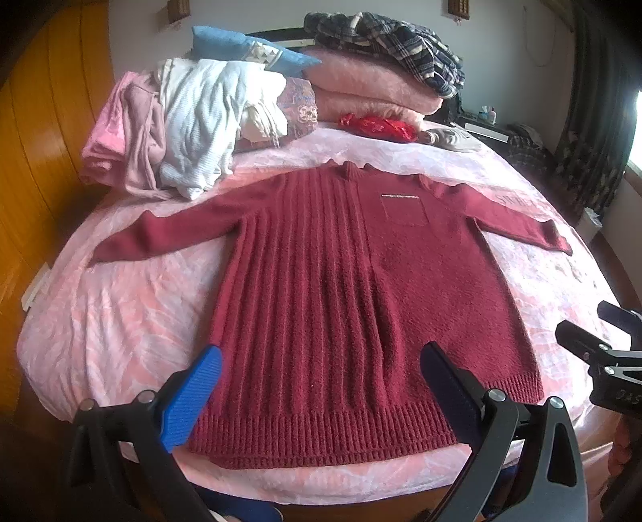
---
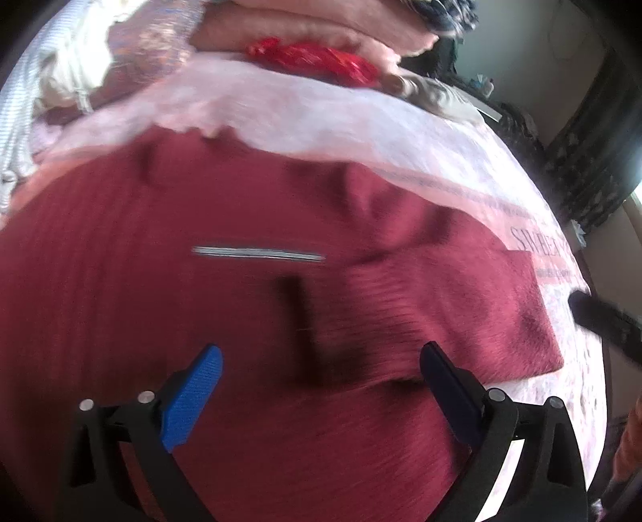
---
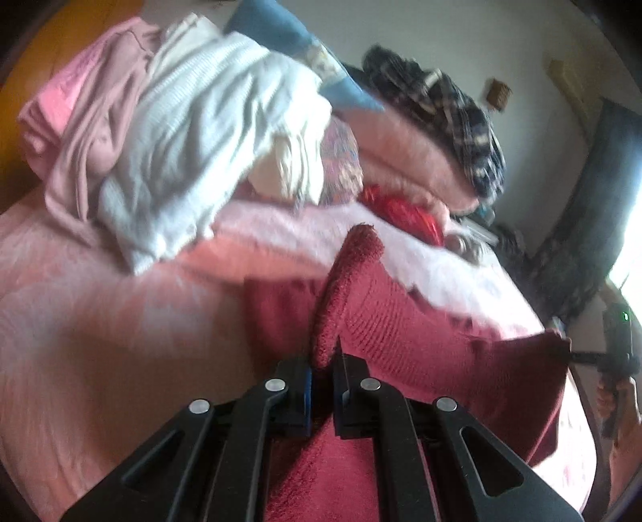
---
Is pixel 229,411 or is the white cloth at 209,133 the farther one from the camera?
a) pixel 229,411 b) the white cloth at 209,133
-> b)
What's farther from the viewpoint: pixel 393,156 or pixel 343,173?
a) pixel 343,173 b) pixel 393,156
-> b)
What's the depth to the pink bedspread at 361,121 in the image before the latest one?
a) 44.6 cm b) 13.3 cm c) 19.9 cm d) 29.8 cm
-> d)
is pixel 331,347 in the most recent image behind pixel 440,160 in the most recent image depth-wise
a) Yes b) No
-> b)
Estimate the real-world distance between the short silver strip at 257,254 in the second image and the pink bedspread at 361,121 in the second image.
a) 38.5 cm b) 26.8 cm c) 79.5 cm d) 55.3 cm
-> b)
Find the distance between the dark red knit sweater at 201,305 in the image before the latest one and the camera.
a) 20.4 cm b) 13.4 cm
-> b)
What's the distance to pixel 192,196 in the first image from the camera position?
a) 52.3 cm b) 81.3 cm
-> a)
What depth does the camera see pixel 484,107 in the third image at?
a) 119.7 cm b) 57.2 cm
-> a)
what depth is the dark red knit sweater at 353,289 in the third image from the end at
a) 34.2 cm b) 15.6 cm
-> a)
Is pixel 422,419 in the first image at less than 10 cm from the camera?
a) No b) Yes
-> a)
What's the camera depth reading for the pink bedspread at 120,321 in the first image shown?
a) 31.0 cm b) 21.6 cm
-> a)
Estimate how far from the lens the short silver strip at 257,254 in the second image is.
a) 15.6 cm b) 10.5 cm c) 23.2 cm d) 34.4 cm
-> a)
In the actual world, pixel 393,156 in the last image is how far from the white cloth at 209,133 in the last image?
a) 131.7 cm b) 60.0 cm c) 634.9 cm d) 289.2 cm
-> b)
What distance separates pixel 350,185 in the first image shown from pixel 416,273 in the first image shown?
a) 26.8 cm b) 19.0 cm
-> a)
